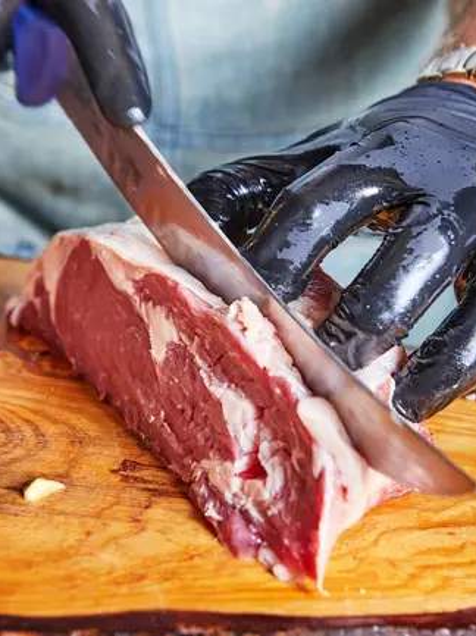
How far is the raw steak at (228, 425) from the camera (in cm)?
58.9
